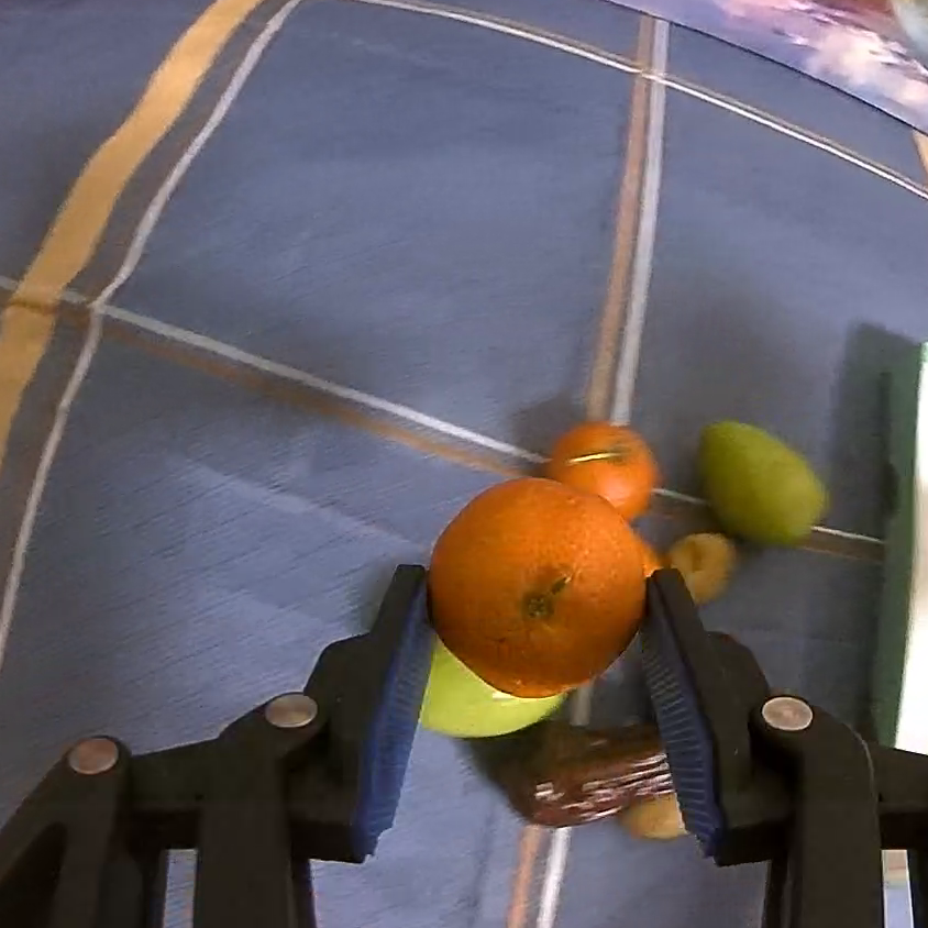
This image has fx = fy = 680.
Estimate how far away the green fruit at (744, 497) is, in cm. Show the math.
True size ~ 3.5 cm
Opposite edges: (723, 527), (784, 444)
Apparent size = sqrt((784 - 723)**2 + (527 - 444)**2) = 103 px
Distance from the camera = focal length * true size / apparent size = 680 * 3.5 / 103 = 23.1 cm
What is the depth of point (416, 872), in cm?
17.0
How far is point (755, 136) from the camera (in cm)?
32.2
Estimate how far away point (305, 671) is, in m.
0.19
